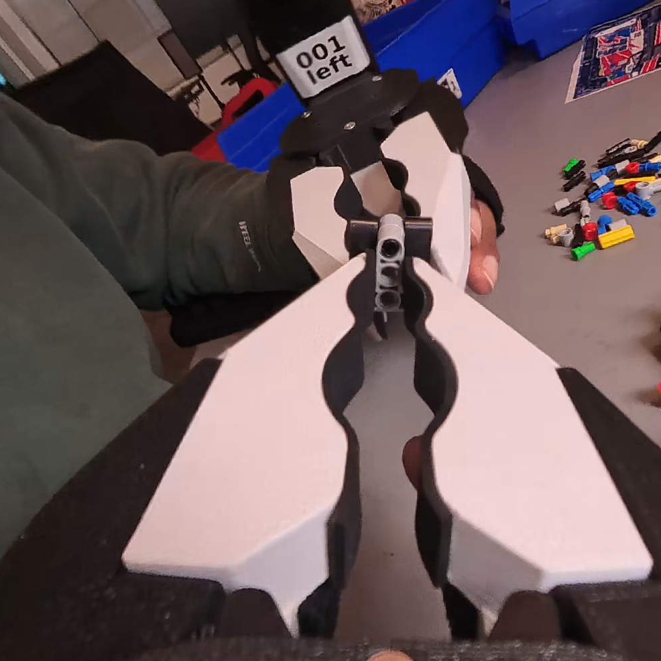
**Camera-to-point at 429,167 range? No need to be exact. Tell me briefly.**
The point at 429,167 is at a depth of 0.20 m.

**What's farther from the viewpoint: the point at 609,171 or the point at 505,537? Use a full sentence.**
Measured from the camera, the farther of the point at 609,171 and the point at 505,537 is the point at 609,171.

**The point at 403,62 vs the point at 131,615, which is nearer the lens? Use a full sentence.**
Between the point at 403,62 and the point at 131,615, the one closer to the camera is the point at 131,615.

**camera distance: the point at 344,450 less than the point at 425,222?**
Yes.

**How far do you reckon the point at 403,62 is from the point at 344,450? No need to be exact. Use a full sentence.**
Measured in 3D, the distance from the point at 403,62 to the point at 344,450 is 0.48 m.

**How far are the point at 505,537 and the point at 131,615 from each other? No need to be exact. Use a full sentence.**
The real-world distance between the point at 505,537 and the point at 131,615 is approximately 0.04 m.

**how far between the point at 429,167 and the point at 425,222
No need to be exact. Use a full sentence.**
The point at 425,222 lies at a distance from the point at 429,167 of about 0.06 m.

